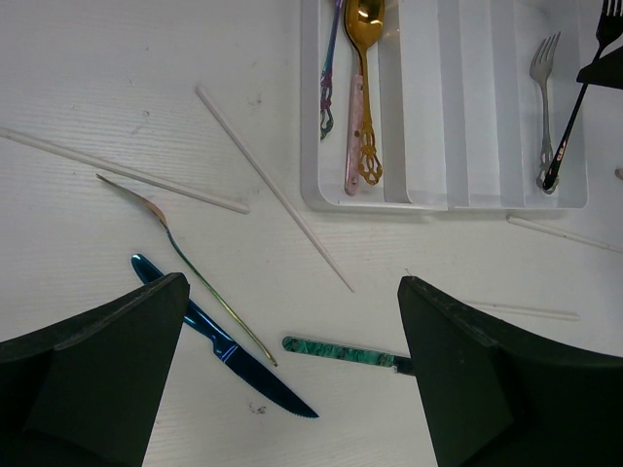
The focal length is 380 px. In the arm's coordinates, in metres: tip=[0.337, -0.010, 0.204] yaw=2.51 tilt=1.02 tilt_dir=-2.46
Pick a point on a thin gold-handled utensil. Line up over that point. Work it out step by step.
Thin gold-handled utensil: at (364, 15)
Going straight down, the gripper lands at: (217, 277)
Offset right in the picture ≈ 0.123 m
Offset up in the picture ≈ 0.245 m
Picture right, in the arm's axes = (cos(yaw), sin(yaw)) = (cos(2.51), sin(2.51)) = (-0.807, 0.590)
Picture up, in the arm's axes = (-sin(yaw), cos(yaw)) = (-0.590, -0.807)
Move = offset right × picture right + offset up × picture up = 0.123 × (-0.807, 0.590) + 0.245 × (-0.590, -0.807) = (-0.244, -0.125) m
Goal = tip + move = (0.337, -0.010) + (-0.244, -0.125) = (0.093, -0.135) m
Length of the move = √((-0.244)² + (-0.125)²) = 0.274 m
Lined up before moving (within 0.02 m)? 0.274 ≥ 0.02, so no
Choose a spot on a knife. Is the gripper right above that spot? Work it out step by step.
Knife: at (228, 350)
Going straight down, the gripper lands at: (217, 277)
Offset right in the picture ≈ 0.010 m
Offset up in the picture ≈ -0.061 m
Picture right, in the arm's axes = (cos(yaw), sin(yaw)) = (cos(2.51), sin(2.51)) = (-0.807, 0.590)
Picture up, in the arm's axes = (-sin(yaw), cos(yaw)) = (-0.590, -0.807)
Move = offset right × picture right + offset up × picture up = 0.010 × (-0.807, 0.590) + (-0.061) × (-0.590, -0.807) = (0.028, 0.055) m
Goal = tip + move = (0.337, -0.010) + (0.028, 0.055) = (0.365, 0.045) m
Length of the move = √(0.028² + 0.055²) = 0.062 m
Lined up (within 0.02 m)? 0.062 ≥ 0.02, so no
